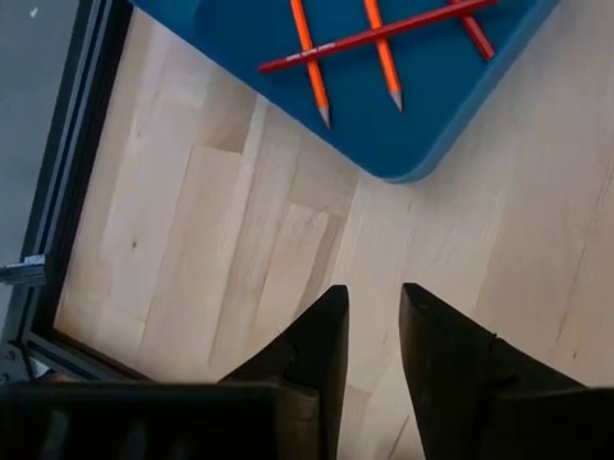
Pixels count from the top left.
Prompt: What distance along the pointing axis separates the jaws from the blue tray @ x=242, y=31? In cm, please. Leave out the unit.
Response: 25.6

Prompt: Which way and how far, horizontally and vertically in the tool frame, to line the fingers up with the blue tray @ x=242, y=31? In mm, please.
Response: 83 left, 94 up

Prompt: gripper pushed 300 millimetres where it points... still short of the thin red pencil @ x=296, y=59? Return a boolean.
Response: false

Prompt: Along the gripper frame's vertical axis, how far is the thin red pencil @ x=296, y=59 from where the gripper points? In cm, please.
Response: 7.1 up

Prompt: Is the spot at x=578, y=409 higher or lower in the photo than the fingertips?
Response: lower

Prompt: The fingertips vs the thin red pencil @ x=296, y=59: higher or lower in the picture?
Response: lower

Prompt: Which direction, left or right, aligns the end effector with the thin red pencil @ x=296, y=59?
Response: left

